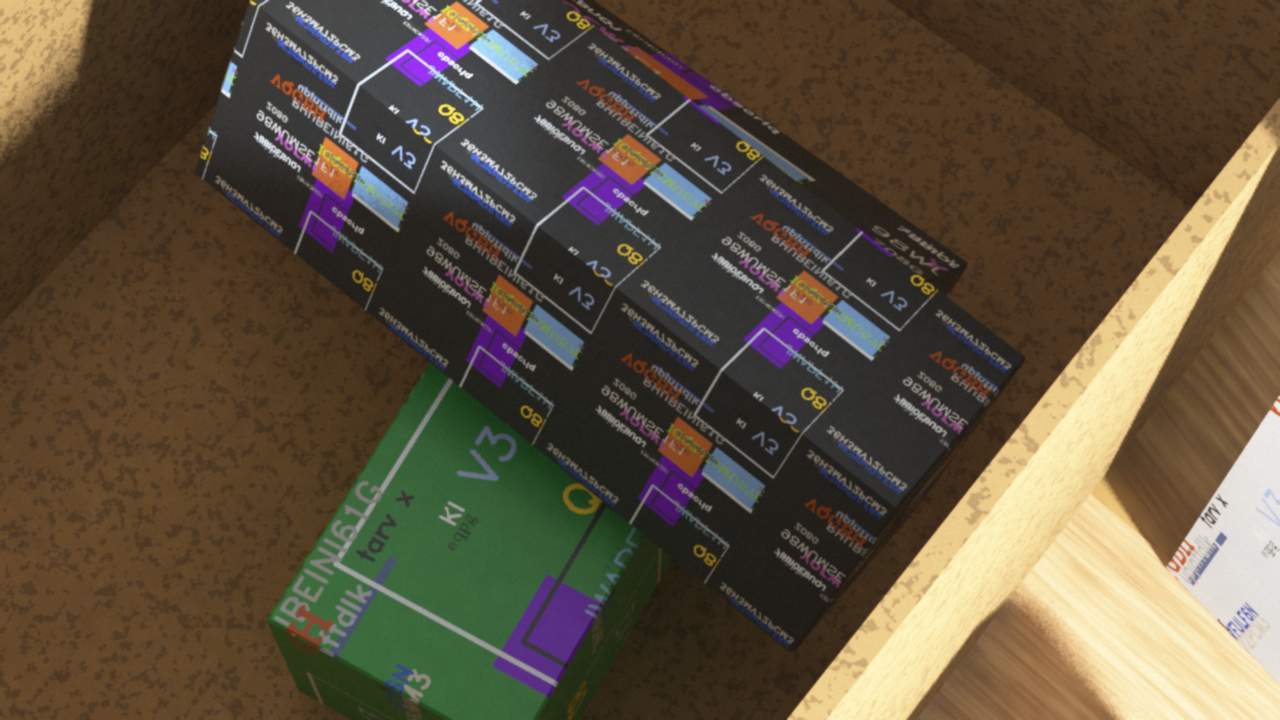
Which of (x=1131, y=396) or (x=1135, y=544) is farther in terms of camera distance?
(x=1135, y=544)

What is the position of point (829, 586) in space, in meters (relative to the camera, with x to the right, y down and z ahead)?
(0.047, 0.056, 0.624)

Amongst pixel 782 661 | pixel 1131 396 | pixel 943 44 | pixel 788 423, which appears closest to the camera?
pixel 788 423

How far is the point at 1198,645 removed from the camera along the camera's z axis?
0.740 m

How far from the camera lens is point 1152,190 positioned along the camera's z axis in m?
0.794

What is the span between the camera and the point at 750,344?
0.616m

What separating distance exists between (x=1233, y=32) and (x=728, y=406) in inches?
7.88

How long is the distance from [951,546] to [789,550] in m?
0.109

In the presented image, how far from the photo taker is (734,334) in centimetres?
61.6

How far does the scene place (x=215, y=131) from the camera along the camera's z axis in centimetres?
66.4

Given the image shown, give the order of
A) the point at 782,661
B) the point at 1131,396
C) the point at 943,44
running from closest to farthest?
the point at 1131,396 < the point at 782,661 < the point at 943,44

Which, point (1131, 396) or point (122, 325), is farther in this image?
point (122, 325)

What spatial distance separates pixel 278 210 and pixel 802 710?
23.2 cm

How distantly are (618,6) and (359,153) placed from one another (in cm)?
20.2

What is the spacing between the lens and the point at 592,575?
668 mm

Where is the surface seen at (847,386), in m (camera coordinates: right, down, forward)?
(0.051, 0.007, 0.618)

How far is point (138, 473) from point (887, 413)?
0.834 ft

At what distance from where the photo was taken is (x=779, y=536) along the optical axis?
625mm

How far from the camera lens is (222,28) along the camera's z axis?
775 millimetres

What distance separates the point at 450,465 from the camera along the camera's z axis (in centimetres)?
68.0

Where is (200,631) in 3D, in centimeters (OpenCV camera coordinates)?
(-12.9, 8.0, 73.7)

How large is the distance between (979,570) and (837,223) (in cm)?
10.9
